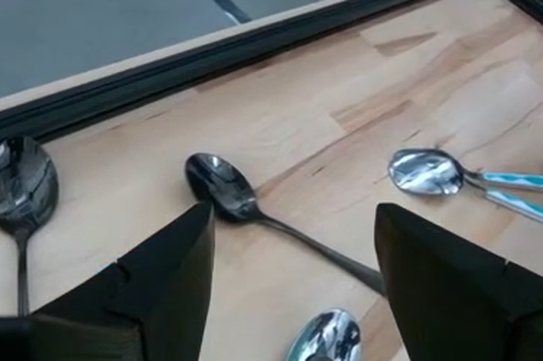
Query: Is the dark shiny spoon @ <220, 186> located up or down from the silver spoon @ <328, 338>, as seen in the picture?
Result: up
Query: Which horizontal direction in the frame leads the dark shiny spoon @ <220, 186> to the silver spoon @ <328, 338>?
Result: right
